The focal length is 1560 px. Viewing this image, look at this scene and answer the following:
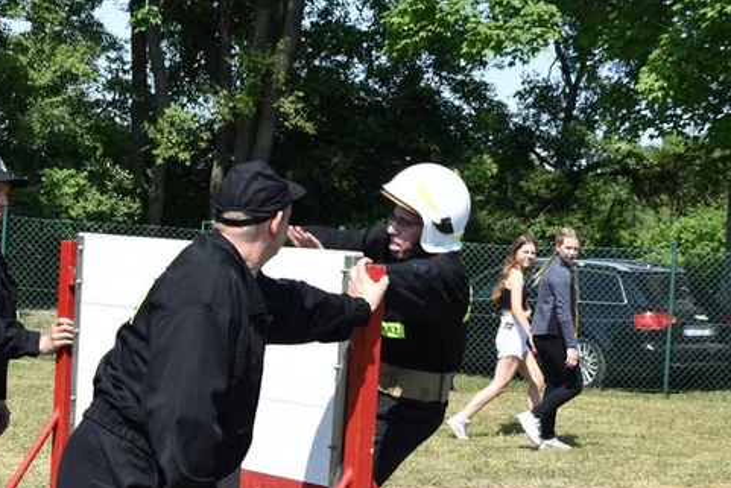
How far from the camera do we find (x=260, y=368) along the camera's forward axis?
4.36 m

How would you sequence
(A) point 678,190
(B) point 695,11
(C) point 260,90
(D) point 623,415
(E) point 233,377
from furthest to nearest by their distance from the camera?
1. (A) point 678,190
2. (C) point 260,90
3. (B) point 695,11
4. (D) point 623,415
5. (E) point 233,377

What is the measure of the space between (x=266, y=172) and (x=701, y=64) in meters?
18.2

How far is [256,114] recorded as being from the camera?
30.3 m

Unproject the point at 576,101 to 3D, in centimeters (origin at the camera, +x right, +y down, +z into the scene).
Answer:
(472, -318, 3552)

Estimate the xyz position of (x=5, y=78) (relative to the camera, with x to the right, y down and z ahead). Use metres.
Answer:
(-7.16, -3.29, 30.95)

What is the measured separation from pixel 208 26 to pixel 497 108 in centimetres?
638

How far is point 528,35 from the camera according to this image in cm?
2282

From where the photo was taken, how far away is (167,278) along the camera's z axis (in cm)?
425

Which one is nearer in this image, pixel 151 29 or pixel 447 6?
pixel 447 6

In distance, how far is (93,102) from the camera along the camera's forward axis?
32.1m

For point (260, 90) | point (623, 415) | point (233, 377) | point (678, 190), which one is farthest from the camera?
point (678, 190)

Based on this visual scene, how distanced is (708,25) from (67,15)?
49.9 ft

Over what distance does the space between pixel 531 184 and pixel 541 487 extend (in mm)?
24773

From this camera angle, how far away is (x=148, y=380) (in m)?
4.13

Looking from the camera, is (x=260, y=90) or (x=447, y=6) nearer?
(x=447, y=6)

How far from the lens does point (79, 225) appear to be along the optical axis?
25.3m

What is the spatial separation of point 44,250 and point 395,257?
667 inches

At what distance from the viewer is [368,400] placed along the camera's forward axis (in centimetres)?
500

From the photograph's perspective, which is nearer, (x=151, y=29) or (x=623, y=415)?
(x=623, y=415)

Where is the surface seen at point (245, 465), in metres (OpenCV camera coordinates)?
(-0.42, 0.78, 5.46)

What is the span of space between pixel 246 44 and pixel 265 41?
1.87 ft

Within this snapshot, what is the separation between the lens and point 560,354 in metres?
13.7
